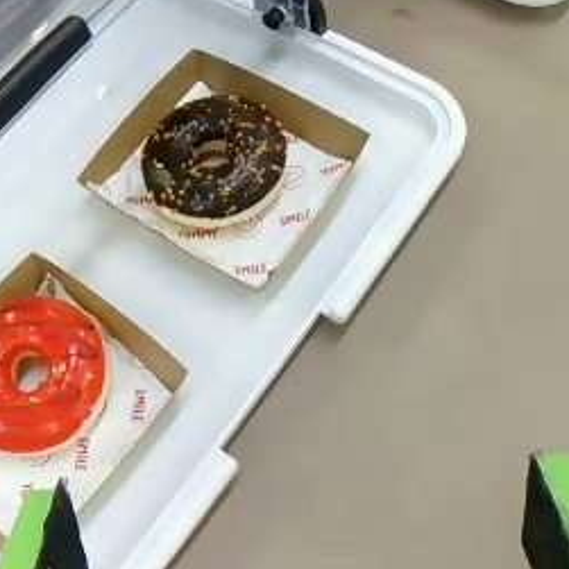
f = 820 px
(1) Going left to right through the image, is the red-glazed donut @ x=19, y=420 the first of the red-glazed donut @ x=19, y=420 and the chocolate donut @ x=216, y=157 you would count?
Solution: yes
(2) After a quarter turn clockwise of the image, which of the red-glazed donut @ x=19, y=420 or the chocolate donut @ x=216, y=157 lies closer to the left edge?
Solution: the red-glazed donut
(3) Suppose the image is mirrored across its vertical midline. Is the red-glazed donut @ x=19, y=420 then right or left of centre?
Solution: right
